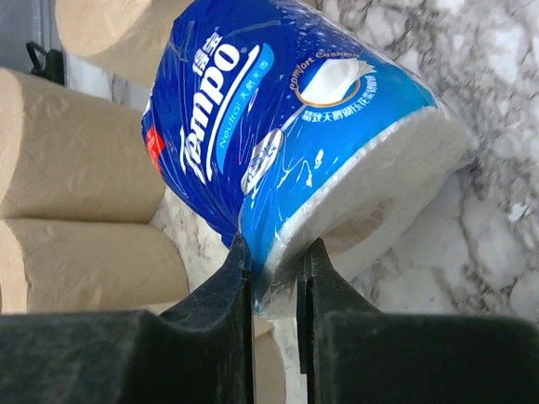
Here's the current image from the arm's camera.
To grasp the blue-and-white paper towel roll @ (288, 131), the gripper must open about four inches.
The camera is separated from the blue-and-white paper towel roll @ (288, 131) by four inches.
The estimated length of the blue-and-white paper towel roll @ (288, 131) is five inches.
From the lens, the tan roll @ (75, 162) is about ten inches away.
